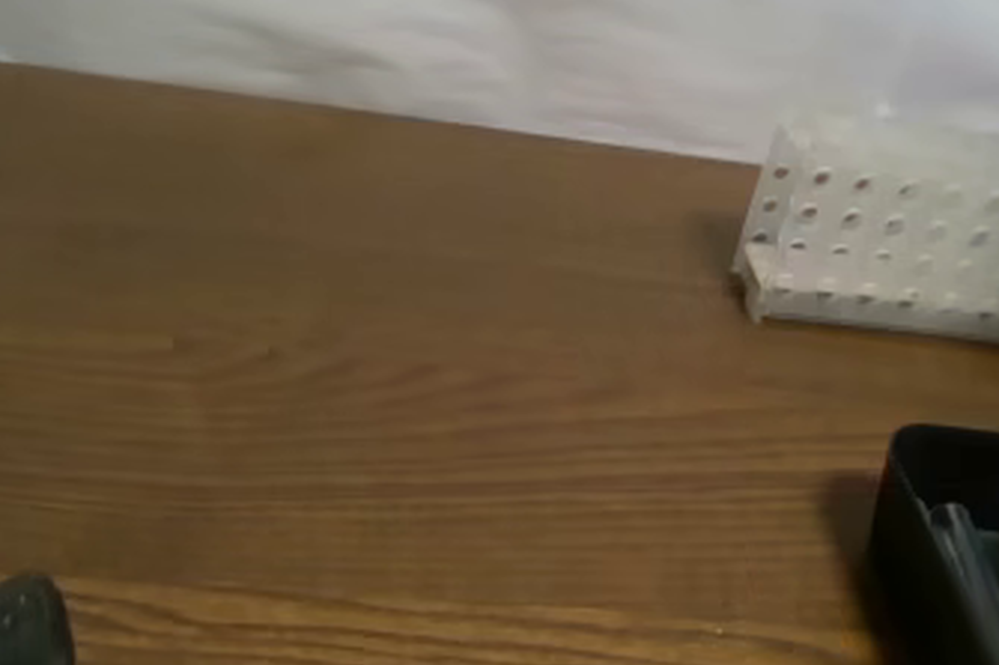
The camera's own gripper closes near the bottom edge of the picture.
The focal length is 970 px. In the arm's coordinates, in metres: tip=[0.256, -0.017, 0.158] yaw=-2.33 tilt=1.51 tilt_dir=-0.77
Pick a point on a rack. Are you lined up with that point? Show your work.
Rack: at (943, 237)
Going straight down, the gripper lands: below the picture
Gap right in the picture: about 0.206 m
Gap up in the picture: about 0.353 m
Picture right, in the arm's axes = (cos(yaw), sin(yaw)) = (cos(-2.33), sin(-2.33)) = (-0.688, -0.725)
Picture up, in the arm's axes = (-sin(yaw), cos(yaw)) = (0.725, -0.688)
Move = gap right * picture right + gap up * picture up = 0.206 * (-0.688, -0.725) + 0.353 * (0.725, -0.688) = (0.114, -0.392) m
New position = tip + move = (0.256, -0.017) + (0.114, -0.392) = (0.370, -0.409) m
Distance to move = sqrt(0.114^2 + (-0.392)^2) = 0.408 m
Lined up (within 0.02 m)? 0.408 >= 0.02, so no
